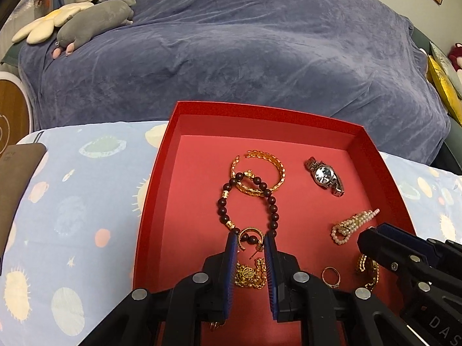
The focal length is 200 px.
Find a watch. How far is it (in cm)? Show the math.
Position in the image: (325, 177)
Opposite edges: (310, 157), (340, 196)
Apparent size = √((340 − 310)² + (196 − 157)²) = 49 px
Actual size ≈ 5.7 cm
Depth = focal length × actual size ÷ apparent size = 200 × 5.7 ÷ 49 = 23.3 cm
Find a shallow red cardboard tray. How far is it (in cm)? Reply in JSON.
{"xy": [181, 230], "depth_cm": 16.6}
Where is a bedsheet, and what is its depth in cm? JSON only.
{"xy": [95, 198], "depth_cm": 16.4}
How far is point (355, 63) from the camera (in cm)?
63.9
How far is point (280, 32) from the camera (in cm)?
63.8
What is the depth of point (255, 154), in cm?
22.7
